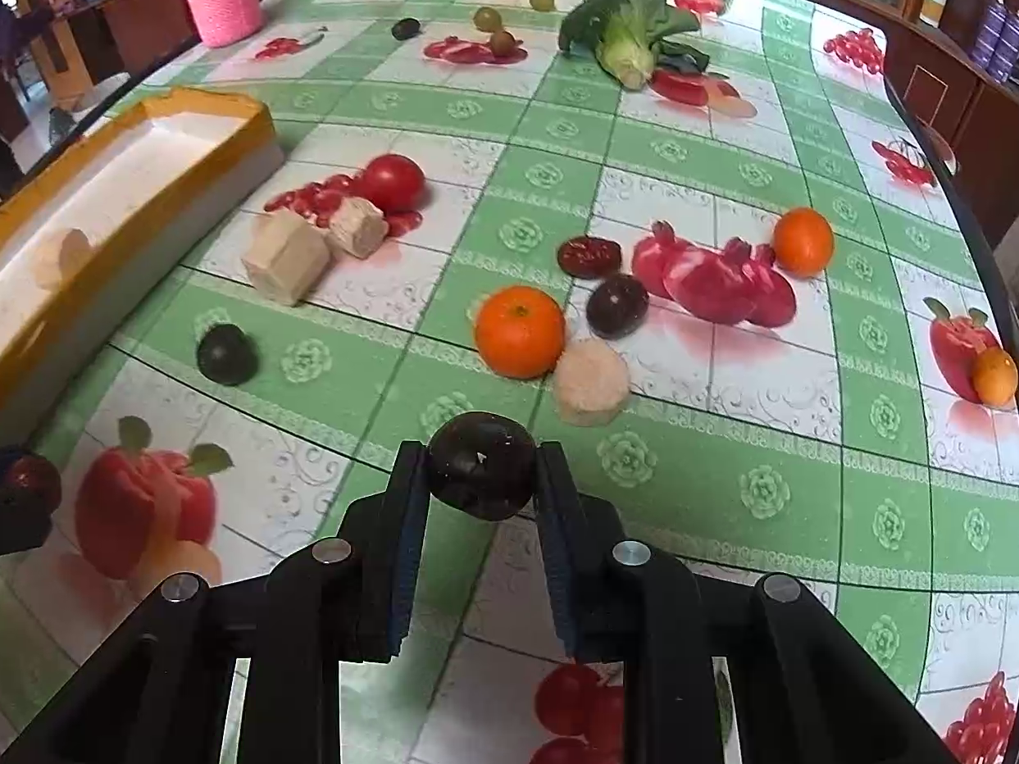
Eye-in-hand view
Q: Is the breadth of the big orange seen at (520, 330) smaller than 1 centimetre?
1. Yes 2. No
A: 2. No
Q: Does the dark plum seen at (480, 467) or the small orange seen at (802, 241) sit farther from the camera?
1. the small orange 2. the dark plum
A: 1. the small orange
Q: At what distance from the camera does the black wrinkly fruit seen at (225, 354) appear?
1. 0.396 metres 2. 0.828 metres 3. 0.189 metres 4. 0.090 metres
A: 3. 0.189 metres
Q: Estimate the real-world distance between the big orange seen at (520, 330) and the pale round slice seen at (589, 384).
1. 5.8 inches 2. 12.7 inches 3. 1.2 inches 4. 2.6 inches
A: 3. 1.2 inches
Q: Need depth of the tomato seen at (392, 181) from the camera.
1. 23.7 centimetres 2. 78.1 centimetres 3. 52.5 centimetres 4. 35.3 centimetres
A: 1. 23.7 centimetres
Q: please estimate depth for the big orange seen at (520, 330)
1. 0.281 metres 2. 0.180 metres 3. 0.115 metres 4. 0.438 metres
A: 2. 0.180 metres
